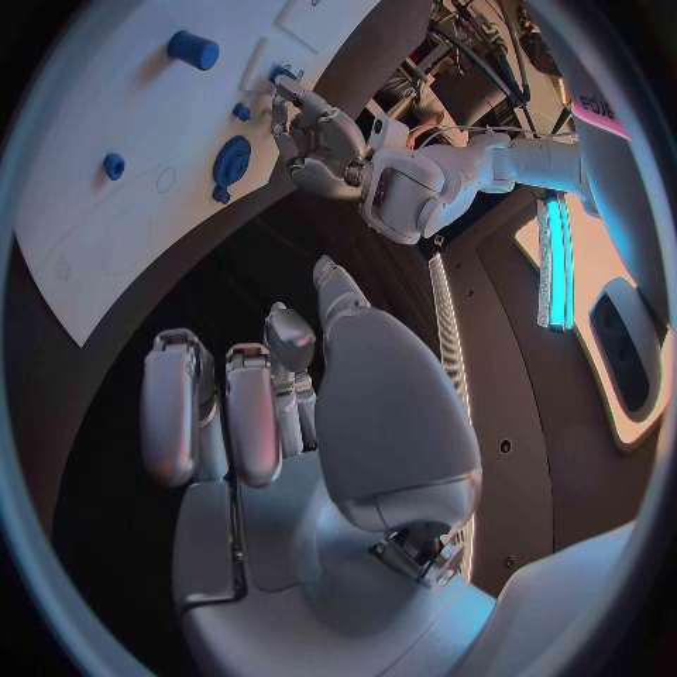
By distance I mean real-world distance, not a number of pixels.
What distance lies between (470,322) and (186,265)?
2.127 metres

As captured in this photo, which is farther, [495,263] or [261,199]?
[495,263]

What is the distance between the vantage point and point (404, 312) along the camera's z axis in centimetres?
146.8

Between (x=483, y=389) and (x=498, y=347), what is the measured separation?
0.348m

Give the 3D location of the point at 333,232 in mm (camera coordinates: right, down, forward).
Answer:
(3, -532, 1114)

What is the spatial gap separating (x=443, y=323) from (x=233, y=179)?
84.78 inches

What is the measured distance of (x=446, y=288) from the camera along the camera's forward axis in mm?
2122

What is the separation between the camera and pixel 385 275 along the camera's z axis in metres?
1.446

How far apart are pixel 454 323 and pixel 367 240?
1178 millimetres

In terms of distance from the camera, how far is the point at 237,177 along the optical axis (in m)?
0.208

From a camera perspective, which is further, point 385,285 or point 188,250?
point 385,285

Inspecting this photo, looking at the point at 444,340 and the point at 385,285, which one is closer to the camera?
the point at 385,285

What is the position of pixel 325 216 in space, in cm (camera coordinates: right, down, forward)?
(-5.0, -61.3, 110.0)

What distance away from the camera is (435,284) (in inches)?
90.76

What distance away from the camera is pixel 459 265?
6.965ft

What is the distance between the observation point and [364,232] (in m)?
1.442

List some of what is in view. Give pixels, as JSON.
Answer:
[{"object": "board", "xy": [127, 212]}]

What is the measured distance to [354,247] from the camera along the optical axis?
123.9 centimetres
